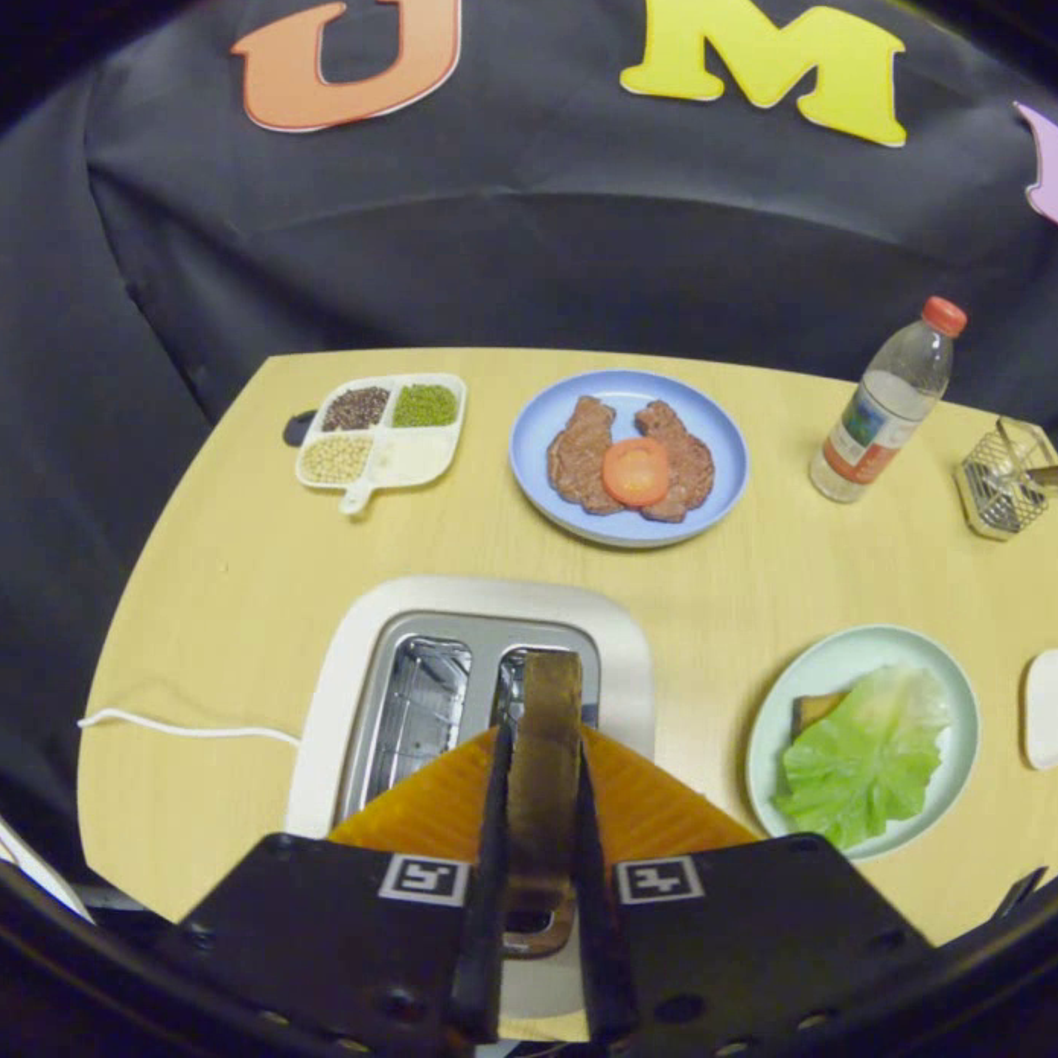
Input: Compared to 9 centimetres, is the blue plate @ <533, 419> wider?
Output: yes
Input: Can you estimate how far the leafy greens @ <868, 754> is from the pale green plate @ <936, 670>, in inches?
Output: 4.3 inches
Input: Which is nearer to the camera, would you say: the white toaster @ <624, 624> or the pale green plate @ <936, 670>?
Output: the white toaster
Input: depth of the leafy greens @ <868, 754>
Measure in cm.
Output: 23.3 centimetres
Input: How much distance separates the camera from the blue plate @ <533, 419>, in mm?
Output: 440 millimetres
